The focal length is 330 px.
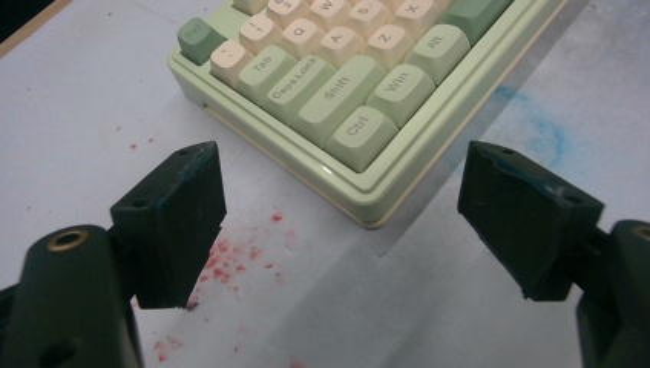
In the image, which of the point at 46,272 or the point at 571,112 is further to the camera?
the point at 571,112

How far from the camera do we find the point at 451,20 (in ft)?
0.432

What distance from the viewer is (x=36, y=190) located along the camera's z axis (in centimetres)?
19.9

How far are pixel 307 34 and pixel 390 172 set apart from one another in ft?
0.248

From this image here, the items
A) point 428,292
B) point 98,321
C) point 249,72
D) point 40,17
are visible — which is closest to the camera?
point 98,321

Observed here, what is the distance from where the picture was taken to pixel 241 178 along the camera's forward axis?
0.526 feet

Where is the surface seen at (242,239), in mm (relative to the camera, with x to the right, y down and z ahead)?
(-35, 24, 144)

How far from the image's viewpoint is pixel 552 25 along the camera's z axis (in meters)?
0.150

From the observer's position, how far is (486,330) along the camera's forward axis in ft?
0.344

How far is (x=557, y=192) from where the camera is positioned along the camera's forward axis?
7.2 cm

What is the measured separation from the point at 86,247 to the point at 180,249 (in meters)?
0.018

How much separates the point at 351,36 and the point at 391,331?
11.6cm

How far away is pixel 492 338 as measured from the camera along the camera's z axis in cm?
10.4

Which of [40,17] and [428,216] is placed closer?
[428,216]

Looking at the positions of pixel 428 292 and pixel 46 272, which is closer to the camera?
pixel 46 272

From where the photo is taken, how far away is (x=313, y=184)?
0.138 metres

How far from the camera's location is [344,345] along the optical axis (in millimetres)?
114

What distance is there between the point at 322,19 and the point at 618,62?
0.124m

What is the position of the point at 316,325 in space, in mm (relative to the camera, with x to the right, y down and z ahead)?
(-3, 51, 120)

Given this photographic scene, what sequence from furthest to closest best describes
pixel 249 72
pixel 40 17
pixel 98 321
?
pixel 40 17
pixel 249 72
pixel 98 321

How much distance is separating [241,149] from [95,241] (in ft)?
0.348

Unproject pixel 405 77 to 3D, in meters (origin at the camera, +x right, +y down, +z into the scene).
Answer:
(0.030, -0.040, 0.124)

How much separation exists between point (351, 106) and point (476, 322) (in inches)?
3.40
